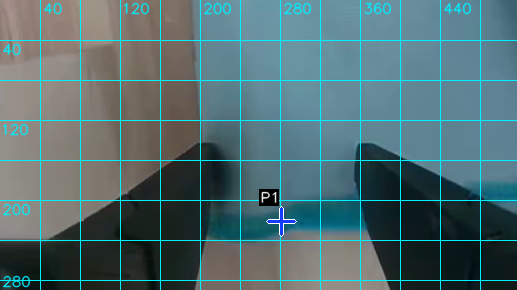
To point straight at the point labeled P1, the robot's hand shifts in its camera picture down.
